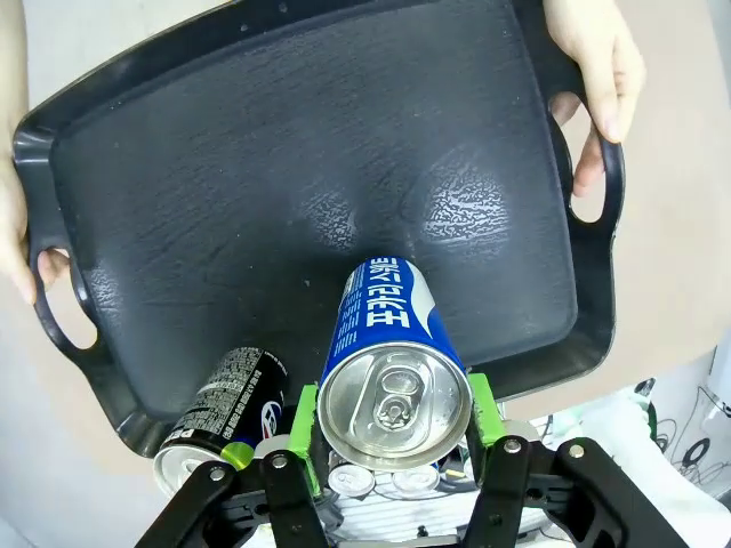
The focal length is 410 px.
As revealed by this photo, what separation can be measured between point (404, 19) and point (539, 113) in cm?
10.1

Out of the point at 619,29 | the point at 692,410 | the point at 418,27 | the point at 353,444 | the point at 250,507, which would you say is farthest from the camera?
the point at 692,410

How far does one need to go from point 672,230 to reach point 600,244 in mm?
351

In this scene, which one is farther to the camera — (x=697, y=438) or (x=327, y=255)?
(x=697, y=438)

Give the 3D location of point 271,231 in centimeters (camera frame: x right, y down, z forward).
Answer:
(-5.8, -3.0, 25.3)

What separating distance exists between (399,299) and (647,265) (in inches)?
18.35

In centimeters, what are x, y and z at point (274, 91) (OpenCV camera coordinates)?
(-5.4, -11.3, 22.7)

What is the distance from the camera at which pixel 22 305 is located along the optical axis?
502 millimetres

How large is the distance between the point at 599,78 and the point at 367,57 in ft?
0.436

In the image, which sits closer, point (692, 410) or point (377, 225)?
point (377, 225)

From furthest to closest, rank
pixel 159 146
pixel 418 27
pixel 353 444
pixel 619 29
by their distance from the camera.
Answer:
1. pixel 159 146
2. pixel 418 27
3. pixel 619 29
4. pixel 353 444

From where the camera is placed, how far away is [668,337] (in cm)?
50.8

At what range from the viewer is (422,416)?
0.139 meters

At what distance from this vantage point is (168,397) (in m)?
0.293

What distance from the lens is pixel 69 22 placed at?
1.211 feet

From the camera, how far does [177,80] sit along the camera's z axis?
0.223 meters

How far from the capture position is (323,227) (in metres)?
0.252

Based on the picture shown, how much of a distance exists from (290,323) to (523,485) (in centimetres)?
19.9

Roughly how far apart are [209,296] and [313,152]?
0.118 meters

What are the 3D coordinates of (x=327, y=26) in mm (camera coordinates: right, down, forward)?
(-22, -150, 213)

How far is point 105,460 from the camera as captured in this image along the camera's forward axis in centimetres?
60.6

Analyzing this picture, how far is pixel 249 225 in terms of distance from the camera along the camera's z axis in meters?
0.252

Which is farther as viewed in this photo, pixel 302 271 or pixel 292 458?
pixel 302 271
